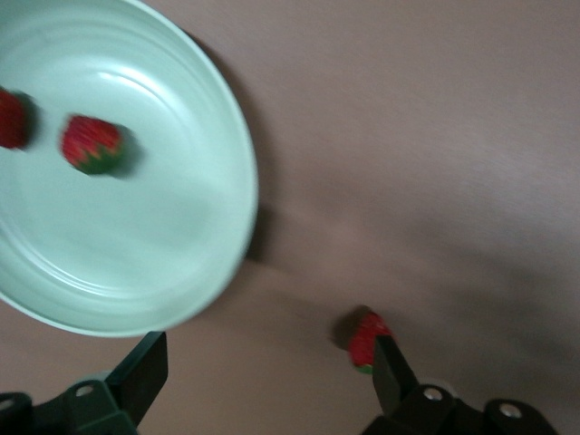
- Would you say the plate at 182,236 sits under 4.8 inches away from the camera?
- no
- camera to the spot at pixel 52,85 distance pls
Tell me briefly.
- Looks like 8.0 inches.
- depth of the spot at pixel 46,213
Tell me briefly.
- 8.9 inches, roughly.
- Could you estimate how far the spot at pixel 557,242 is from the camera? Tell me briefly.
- Depth: 8.4 inches.
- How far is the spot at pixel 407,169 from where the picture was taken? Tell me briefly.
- Somewhere near 8.2 inches.
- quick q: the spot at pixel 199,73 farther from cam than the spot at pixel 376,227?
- no
